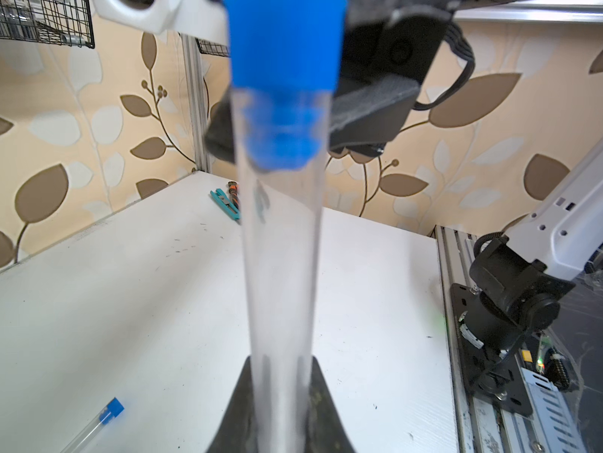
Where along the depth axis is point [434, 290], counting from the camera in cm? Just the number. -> 48.3
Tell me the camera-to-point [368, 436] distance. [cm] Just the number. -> 28.6
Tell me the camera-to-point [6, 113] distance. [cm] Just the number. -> 36.9
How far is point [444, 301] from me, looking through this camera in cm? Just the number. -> 46.7
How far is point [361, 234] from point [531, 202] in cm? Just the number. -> 36.1
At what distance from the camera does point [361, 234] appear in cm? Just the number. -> 60.1
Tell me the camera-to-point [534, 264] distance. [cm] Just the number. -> 30.3
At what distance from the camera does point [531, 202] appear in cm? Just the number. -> 58.5
